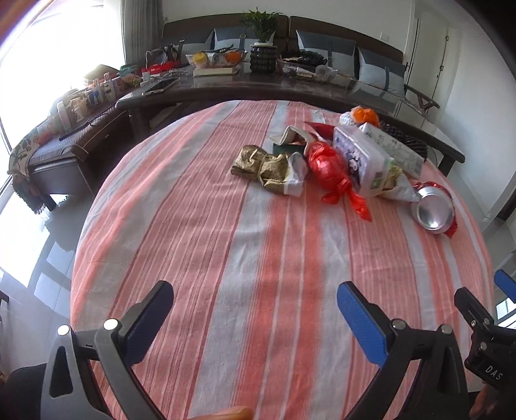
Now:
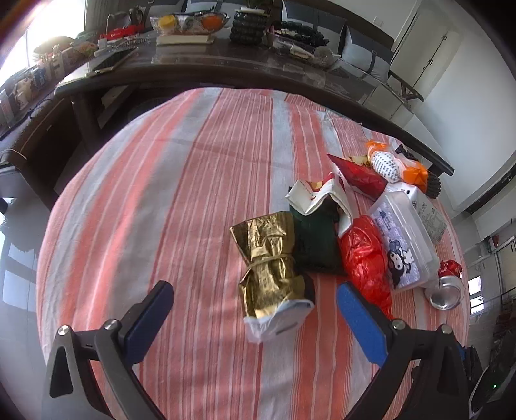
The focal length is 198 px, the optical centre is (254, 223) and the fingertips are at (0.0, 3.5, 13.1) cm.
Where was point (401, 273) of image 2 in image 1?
[358, 170]
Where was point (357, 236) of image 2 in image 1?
[314, 146]
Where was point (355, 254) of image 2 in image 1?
[314, 155]
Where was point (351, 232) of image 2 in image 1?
[311, 146]
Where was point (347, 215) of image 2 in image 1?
[308, 140]
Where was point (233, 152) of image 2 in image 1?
[242, 127]
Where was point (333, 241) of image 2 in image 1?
[304, 159]
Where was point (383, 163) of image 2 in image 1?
[343, 118]
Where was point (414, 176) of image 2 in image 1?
[362, 115]
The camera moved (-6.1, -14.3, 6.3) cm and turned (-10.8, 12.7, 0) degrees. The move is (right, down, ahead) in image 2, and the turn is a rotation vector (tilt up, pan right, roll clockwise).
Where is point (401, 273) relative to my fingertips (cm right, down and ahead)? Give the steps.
Same point in image 1: (358, 170)
Lens distortion: too large to triangulate
Estimated depth ≈ 14.0 cm
Right of the camera ≈ 13.4 cm
Down from the camera ≈ 4.6 cm
Offset = (right, down, depth) − fingertips = (13.4, 4.6, 14.0) − (0.0, 3.5, 13.1) = (13.4, 1.1, 0.9) cm
Between the fingers? no
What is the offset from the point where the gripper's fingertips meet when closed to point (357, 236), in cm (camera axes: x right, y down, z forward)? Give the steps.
Same point in image 1: (314, 146)
Lens distortion: too large to triangulate
Estimated depth ≈ 14.7 cm
Right of the camera ≈ 8.4 cm
Down from the camera ≈ 1.1 cm
Offset = (right, down, depth) − fingertips = (8.4, 1.1, 14.7) − (0.0, 3.5, 13.1) = (8.4, -2.4, 1.6) cm
Between the fingers? no
